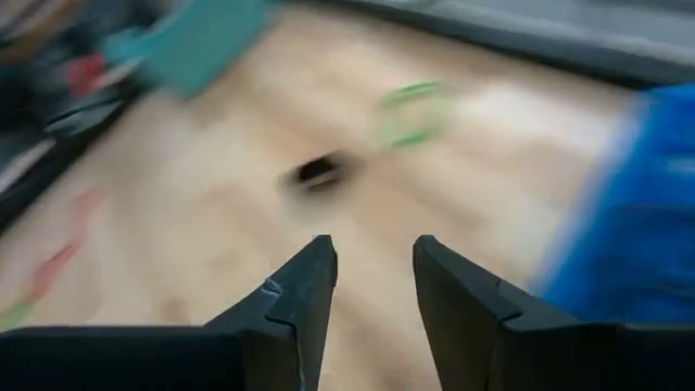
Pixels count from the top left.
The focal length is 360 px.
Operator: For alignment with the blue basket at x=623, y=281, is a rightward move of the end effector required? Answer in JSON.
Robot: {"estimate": true}
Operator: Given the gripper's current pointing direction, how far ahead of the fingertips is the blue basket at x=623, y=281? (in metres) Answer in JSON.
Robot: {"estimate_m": 0.06}
